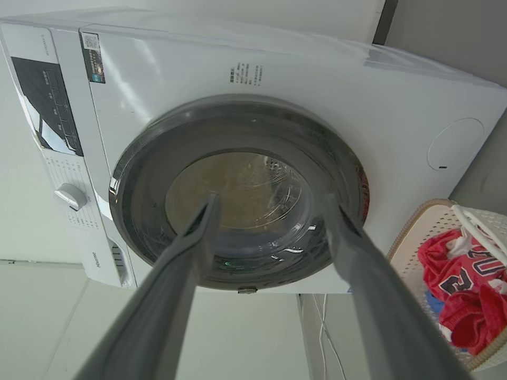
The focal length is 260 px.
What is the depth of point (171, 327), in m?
0.066
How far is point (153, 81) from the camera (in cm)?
37.6
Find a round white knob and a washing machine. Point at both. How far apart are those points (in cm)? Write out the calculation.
Round white knob: at (69, 196), depth ≈ 48.3 cm
Washing machine: at (184, 107), depth ≈ 37.8 cm
Offset in the image plane ≈ 28.3 cm
Depth offset = 48.3 - 37.8 = 10.5 cm
Total distance = √(offset in the image plane² + depth offset²) = √(28.3² + 10.5²) = 30.2 cm
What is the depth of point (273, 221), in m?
0.627
